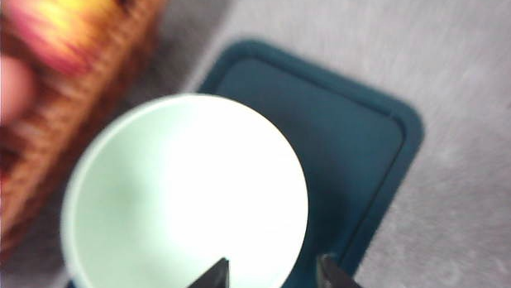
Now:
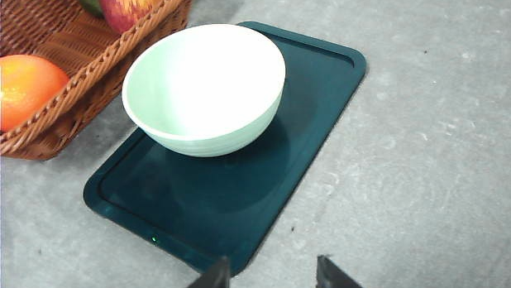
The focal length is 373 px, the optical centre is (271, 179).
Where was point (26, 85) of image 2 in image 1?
out of view
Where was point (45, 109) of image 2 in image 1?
out of view
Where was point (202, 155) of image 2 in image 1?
out of view
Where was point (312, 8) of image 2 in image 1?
[342, 11]
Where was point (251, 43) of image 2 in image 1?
[255, 135]
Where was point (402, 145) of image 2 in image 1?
[469, 278]
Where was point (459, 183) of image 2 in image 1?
out of view
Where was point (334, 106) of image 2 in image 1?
[374, 208]
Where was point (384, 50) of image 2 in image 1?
[450, 100]
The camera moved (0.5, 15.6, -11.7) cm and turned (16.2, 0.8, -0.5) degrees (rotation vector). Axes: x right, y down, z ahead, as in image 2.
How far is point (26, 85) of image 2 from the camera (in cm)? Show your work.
In image 1: out of view, so can't triangulate
Depth by eye: about 31.0 cm
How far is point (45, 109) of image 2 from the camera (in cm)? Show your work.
In image 1: out of view, so can't triangulate
Depth by eye: about 29.8 cm
